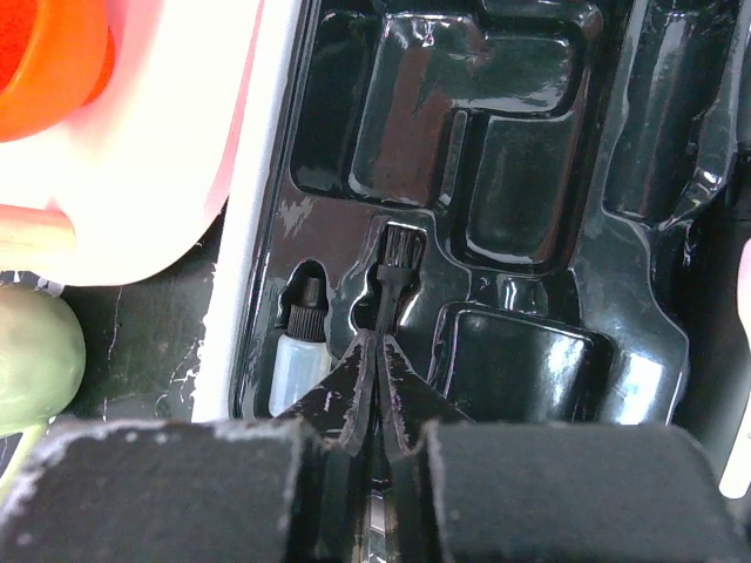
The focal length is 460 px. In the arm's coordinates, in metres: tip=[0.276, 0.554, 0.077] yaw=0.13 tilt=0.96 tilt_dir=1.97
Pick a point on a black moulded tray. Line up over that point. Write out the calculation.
Black moulded tray: pixel (552, 137)
Going straight down, the gripper lands at: (374, 346)
Gap right in the image ≈ 0.056 m
Gap up in the image ≈ 0.075 m
Image right, in the arm's axes = (cos(yaw), sin(yaw)) = (cos(0.13), sin(0.13)) = (0.992, 0.130)
Image up, in the arm's axes = (-sin(yaw), cos(yaw)) = (-0.130, 0.992)
Move = gap right × image right + gap up × image up = 0.056 × (0.992, 0.130) + 0.075 × (-0.130, 0.992) = (0.046, 0.082) m
Goal = tip + move = (0.276, 0.554) + (0.046, 0.082) = (0.322, 0.636) m
Distance to move = √(0.046² + 0.082²) = 0.094 m
Lined up before the move (within 0.02 m)? 0.094 ≥ 0.02, so no
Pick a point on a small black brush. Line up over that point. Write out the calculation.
Small black brush: pixel (400, 257)
Going straight down, the gripper lands at: (374, 346)
Gap right in the image ≈ 0.008 m
Gap up in the image ≈ 0.029 m
Image right, in the arm's axes = (cos(yaw), sin(yaw)) = (cos(0.13), sin(0.13)) = (0.992, 0.130)
Image up, in the arm's axes = (-sin(yaw), cos(yaw)) = (-0.130, 0.992)
Move = gap right × image right + gap up × image up = 0.008 × (0.992, 0.130) + 0.029 × (-0.130, 0.992) = (0.004, 0.030) m
Goal = tip + move = (0.276, 0.554) + (0.004, 0.030) = (0.280, 0.584) m
Distance to move = √(0.004² + 0.030²) = 0.030 m
Lined up before the move (within 0.02 m)? 0.030 ≥ 0.02, so no
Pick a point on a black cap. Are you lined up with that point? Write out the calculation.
Black cap: pixel (309, 307)
Going straight down, the gripper lands at: (374, 346)
Gap right in the image ≈ -0.027 m
Gap up in the image ≈ 0.013 m
Image right, in the arm's axes = (cos(yaw), sin(yaw)) = (cos(0.13), sin(0.13)) = (0.992, 0.130)
Image up, in the arm's axes = (-sin(yaw), cos(yaw)) = (-0.130, 0.992)
Move = gap right × image right + gap up × image up = -0.027 × (0.992, 0.130) + 0.013 × (-0.130, 0.992) = (-0.028, 0.009) m
Goal = tip + move = (0.276, 0.554) + (-0.028, 0.009) = (0.248, 0.563) m
Distance to move = √((-0.028)² + 0.009²) = 0.029 m
Lined up (within 0.02 m)? 0.029 ≥ 0.02, so no
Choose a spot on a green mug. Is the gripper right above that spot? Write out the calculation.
Green mug: pixel (42, 348)
Going straight down, the gripper lands at: (374, 346)
Gap right in the image ≈ -0.195 m
Gap up in the image ≈ -0.009 m
Image right, in the arm's axes = (cos(yaw), sin(yaw)) = (cos(0.13), sin(0.13)) = (0.992, 0.130)
Image up, in the arm's axes = (-sin(yaw), cos(yaw)) = (-0.130, 0.992)
Move = gap right × image right + gap up × image up = -0.195 × (0.992, 0.130) + (-0.009) × (-0.130, 0.992) = (-0.192, -0.034) m
Goal = tip + move = (0.276, 0.554) + (-0.192, -0.034) = (0.084, 0.520) m
Distance to move = √((-0.192)² + (-0.034)²) = 0.195 m
Lined up (within 0.02 m)? 0.195 ≥ 0.02, so no
